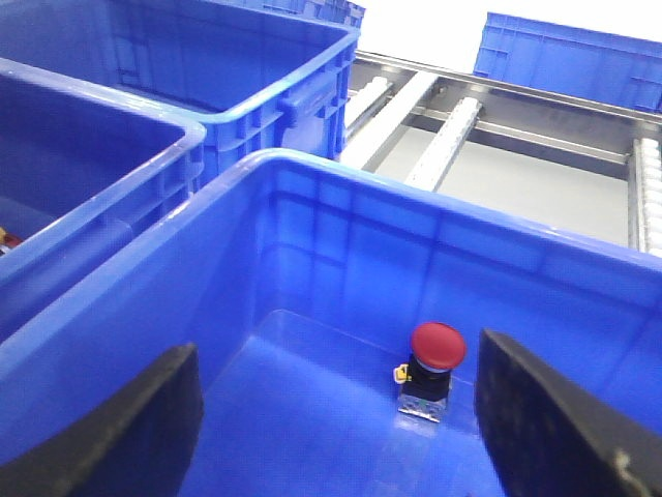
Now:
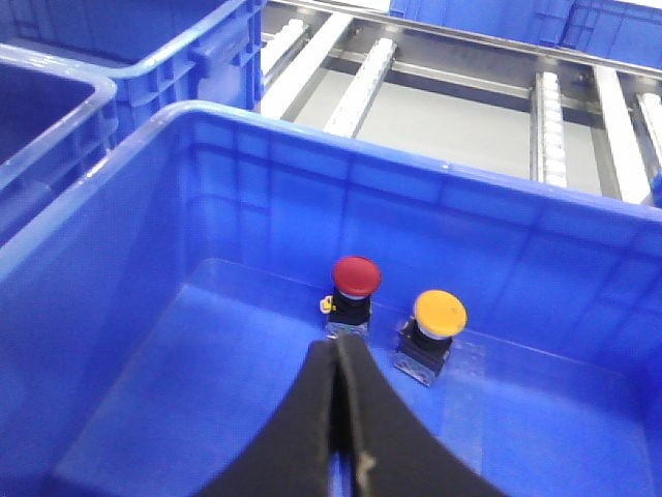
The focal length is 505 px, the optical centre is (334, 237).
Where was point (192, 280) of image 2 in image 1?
[259, 331]
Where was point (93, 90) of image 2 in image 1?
[183, 134]
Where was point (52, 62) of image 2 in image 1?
[147, 105]
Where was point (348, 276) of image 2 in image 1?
[429, 346]
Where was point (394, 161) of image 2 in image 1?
[490, 221]
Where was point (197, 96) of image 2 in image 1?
[281, 145]
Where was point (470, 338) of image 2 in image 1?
hidden
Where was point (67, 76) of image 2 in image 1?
[160, 118]
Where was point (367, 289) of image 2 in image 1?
[450, 362]
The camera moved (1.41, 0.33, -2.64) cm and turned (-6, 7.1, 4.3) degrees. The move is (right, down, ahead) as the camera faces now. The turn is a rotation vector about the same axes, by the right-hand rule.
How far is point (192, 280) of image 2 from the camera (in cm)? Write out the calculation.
In image 1: (259, 331)
Lens distortion: small
Corrected for the turn = (259, 331) rotated by (6, -7.1, -4.3) degrees = (201, 287)
Parallax in x = 201 − 192 = 9 px, too small to triangulate
Depth ≈ 45.5 cm
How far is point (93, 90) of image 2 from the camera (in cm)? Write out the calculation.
In image 1: (183, 134)
Lens distortion: small
Corrected for the turn = (183, 134) rotated by (6, -7.1, -4.3) degrees = (96, 86)
Parallax in y = 86 − 90 = -4 px, too small to triangulate
Depth ≈ 38.7 cm
